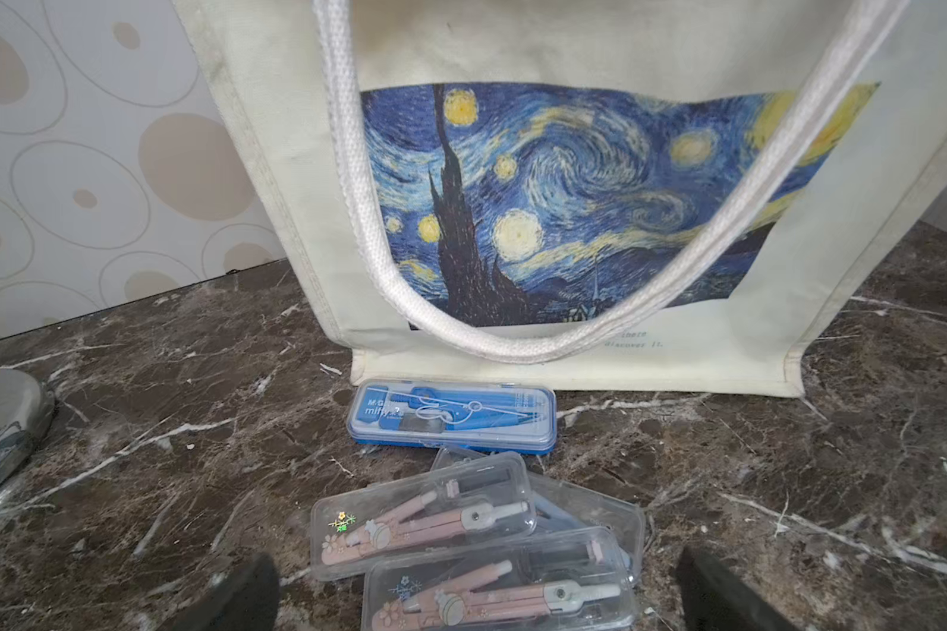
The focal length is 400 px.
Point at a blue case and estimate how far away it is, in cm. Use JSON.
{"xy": [499, 417], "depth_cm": 29.5}
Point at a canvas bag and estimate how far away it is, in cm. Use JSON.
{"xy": [562, 125], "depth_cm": 20.0}
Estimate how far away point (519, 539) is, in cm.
22.2
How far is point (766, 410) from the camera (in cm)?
29.7
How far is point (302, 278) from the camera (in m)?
0.26
